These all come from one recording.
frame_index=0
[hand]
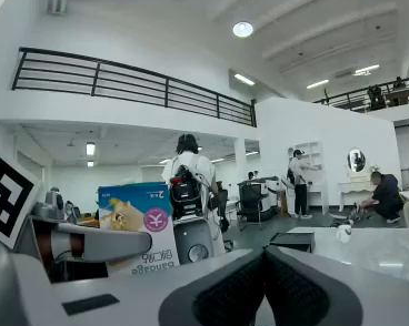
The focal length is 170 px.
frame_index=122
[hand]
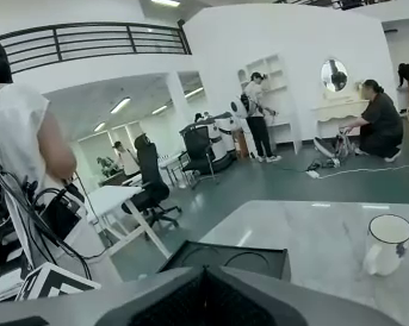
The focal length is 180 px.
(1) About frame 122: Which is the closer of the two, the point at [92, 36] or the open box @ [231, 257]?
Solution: open box @ [231, 257]
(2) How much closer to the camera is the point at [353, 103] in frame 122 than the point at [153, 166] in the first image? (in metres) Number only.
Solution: 6.15
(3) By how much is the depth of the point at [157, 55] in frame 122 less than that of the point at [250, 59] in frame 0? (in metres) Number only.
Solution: 2.42
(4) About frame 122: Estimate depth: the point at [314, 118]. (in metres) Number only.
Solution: 2.93
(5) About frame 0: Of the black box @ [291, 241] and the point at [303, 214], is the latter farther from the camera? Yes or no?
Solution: Yes
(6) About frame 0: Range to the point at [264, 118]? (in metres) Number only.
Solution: 5.21
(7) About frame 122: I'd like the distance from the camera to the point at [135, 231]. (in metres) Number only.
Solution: 1.33
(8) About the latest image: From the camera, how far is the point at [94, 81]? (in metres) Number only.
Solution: 2.69
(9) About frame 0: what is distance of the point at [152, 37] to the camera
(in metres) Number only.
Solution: 3.93
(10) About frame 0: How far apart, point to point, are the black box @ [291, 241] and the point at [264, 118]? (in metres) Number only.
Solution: 5.05
